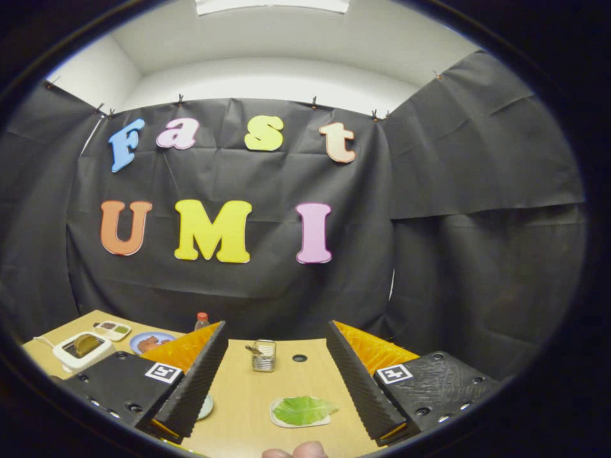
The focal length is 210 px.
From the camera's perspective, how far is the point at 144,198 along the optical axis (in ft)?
2.567

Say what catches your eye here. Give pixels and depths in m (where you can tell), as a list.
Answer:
- divided tray (112, 330)
- small wire holder (264, 355)
- white toaster (83, 350)
- blue plate (151, 343): 0.488 m
- green leaf (303, 409)
- red-capped bottle (202, 320): 0.518 m

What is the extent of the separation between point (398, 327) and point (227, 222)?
40.31 inches

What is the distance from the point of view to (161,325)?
727mm

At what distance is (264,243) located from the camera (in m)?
0.920

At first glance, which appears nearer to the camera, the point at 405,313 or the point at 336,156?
the point at 405,313

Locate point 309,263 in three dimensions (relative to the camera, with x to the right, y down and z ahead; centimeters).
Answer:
(2.1, 18.2, 94.7)

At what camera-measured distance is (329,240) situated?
972 millimetres

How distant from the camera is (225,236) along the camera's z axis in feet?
2.894

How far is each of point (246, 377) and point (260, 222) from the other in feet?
2.424

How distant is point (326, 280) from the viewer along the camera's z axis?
0.974 m

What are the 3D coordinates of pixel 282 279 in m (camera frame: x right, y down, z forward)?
(-0.100, 0.266, 0.911)

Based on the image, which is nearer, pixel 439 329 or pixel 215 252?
pixel 439 329

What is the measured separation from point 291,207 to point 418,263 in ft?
2.179

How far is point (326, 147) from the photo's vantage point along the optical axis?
3.274ft

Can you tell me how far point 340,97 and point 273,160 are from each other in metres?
0.709

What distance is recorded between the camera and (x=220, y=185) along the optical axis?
88.1 cm

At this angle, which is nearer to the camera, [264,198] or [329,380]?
[329,380]
